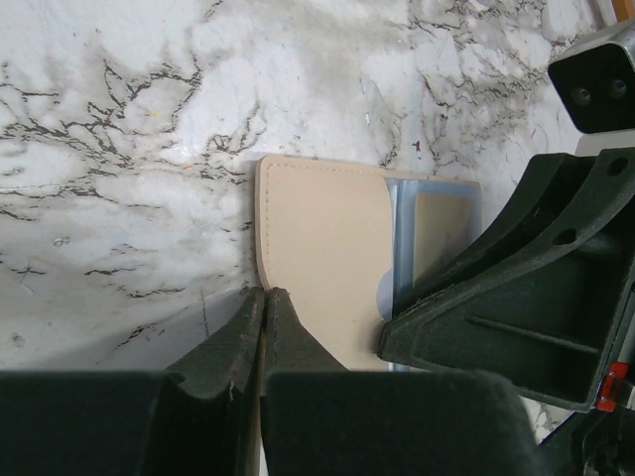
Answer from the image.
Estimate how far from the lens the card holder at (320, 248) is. 16.6 centimetres.
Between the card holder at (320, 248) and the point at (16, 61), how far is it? 11.0 centimetres.
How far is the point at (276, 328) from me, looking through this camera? 10.2 centimetres.
